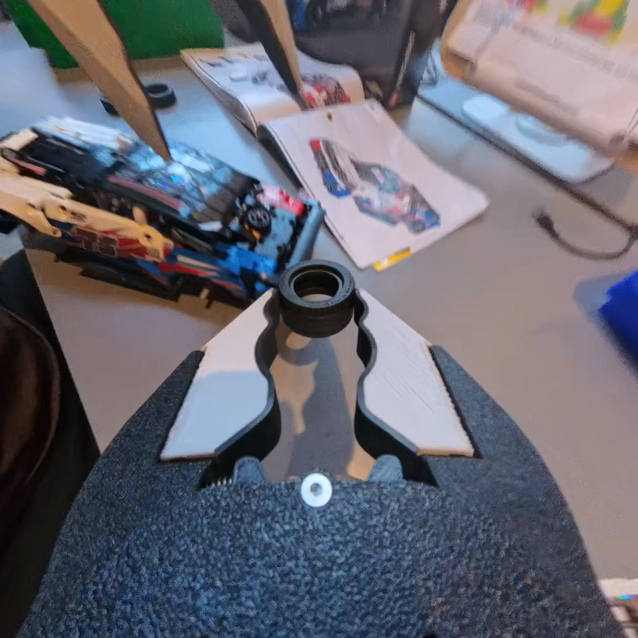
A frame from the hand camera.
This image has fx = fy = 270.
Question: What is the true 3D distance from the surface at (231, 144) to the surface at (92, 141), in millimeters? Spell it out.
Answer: one hundred sixty-eight millimetres

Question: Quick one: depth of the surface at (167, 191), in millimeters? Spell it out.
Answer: one hundred ninety-eight millimetres

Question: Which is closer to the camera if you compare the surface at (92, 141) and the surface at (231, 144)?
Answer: the surface at (92, 141)

